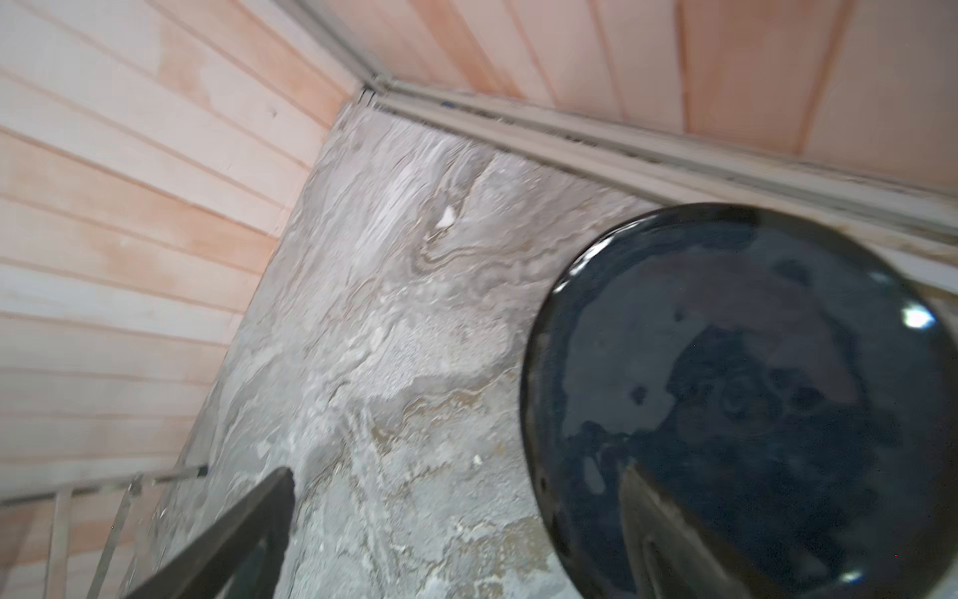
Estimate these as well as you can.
The forward offset of the black plate at (740, 356) from the gripper's fingertips along the tool axis is 7.7 cm.
The sideways correction needed to align the end effector with the black plate at (740, 356) is 14.1 cm right.
